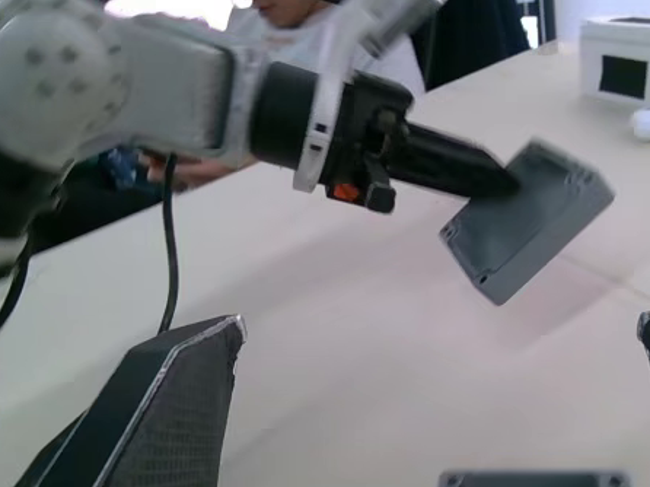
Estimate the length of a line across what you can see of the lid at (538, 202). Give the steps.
Real size ≈ 8.3 cm
Edges: (467, 275), (580, 161)
Apparent size = √((580 − 467)² + (275 − 161)²) = 161 px
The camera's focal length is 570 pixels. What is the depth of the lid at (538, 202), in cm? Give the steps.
Distance = focal length × real size ÷ apparent size = 570 × 8.3 ÷ 161 = 29.4 cm
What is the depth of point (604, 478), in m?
0.205
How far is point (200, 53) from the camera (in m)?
0.247
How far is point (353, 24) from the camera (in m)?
0.254
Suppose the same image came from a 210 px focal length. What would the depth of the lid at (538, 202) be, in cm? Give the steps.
Distance = focal length × real size ÷ apparent size = 210 × 8.3 ÷ 161 = 10.8 cm
